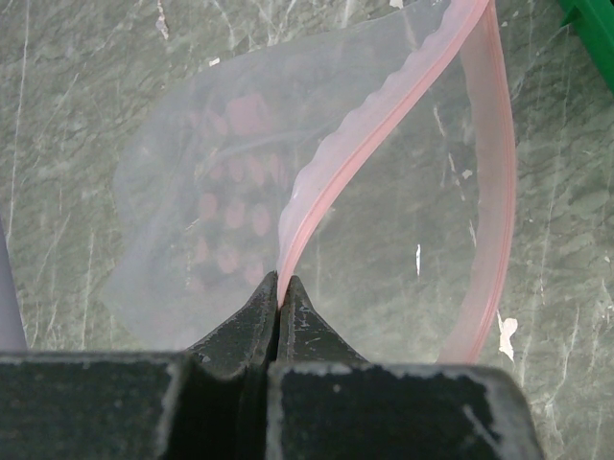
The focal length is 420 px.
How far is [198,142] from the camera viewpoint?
1.341 feet

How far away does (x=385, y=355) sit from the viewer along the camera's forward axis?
0.355m

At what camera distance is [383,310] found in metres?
0.356

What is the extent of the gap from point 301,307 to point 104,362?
7.6cm

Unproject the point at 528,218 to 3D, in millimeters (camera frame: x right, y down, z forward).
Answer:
(172, -9, 323)

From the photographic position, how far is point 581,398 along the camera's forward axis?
0.311 m

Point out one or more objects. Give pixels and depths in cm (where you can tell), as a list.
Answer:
- zip-top bag (212, 220): 39.9 cm
- pale pink zipper (347, 144)

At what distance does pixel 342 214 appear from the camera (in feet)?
1.204

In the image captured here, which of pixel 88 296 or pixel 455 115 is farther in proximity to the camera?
pixel 88 296

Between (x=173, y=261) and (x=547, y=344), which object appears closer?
(x=547, y=344)

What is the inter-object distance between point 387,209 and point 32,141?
1.370ft

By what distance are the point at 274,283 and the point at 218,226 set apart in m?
0.279

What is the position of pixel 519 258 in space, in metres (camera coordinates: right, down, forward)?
(0.166, 0.022, 0.325)

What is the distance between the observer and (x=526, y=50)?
1.066 ft

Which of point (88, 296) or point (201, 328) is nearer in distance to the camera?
point (201, 328)

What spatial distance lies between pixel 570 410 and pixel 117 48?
54.0 cm

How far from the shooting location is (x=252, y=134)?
15.24 inches

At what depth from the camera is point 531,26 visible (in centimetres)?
32.4
